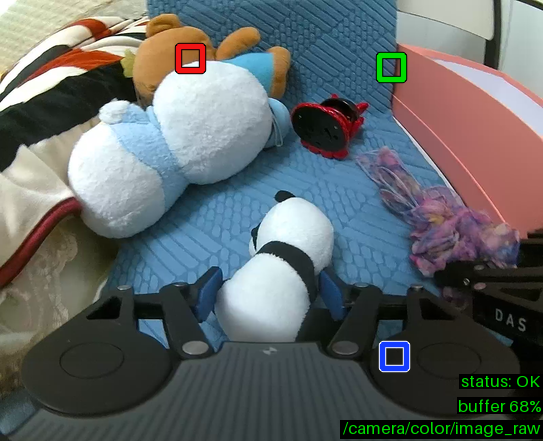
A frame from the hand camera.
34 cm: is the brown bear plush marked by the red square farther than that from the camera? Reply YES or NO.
NO
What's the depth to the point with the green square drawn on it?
Around 29.6 cm
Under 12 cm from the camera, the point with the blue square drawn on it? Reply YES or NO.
YES
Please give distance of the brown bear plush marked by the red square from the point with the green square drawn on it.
Around 27.4 cm
